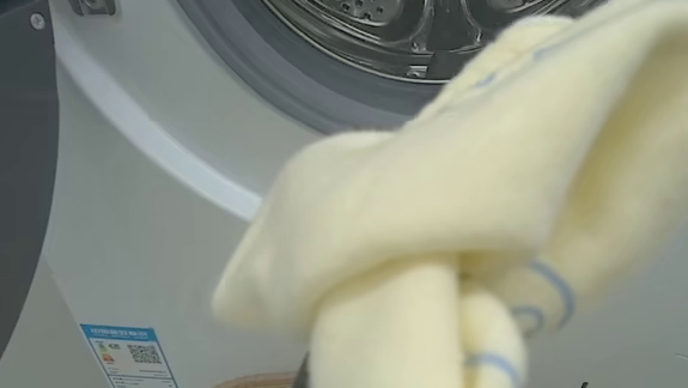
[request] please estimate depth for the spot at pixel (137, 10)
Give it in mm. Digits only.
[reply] 324
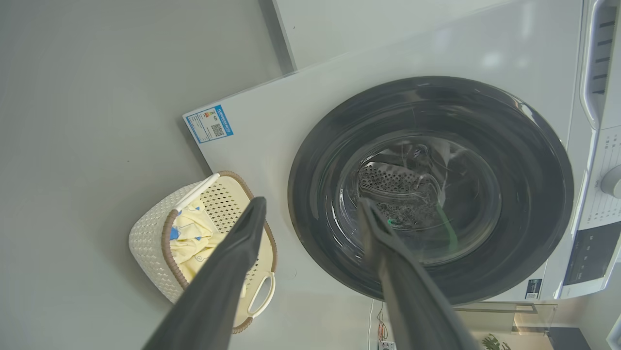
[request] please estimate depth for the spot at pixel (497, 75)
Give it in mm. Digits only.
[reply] 319
